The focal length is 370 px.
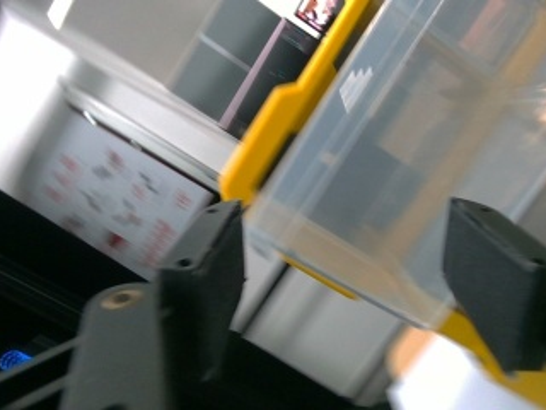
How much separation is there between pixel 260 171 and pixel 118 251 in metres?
1.286

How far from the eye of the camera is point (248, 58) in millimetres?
1832

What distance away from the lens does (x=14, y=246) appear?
124.3 cm

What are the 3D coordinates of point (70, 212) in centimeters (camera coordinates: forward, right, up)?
(136.1, -70.2, -2.7)

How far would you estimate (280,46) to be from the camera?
1.716 m

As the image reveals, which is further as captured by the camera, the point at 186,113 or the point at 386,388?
the point at 386,388

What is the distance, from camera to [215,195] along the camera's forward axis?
1309 millimetres

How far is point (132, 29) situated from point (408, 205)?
2025mm

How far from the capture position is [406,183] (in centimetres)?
19.7

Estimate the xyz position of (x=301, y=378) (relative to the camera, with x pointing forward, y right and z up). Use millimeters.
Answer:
(1424, 111, -670)

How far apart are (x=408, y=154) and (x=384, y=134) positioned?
17mm

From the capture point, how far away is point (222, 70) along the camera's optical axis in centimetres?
180.2

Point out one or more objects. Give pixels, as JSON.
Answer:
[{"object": "clear drawer", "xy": [422, 146]}]

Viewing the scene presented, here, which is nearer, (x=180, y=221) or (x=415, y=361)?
(x=415, y=361)

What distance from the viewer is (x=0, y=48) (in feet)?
4.354

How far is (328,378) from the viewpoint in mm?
1549

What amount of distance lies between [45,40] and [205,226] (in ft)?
5.070
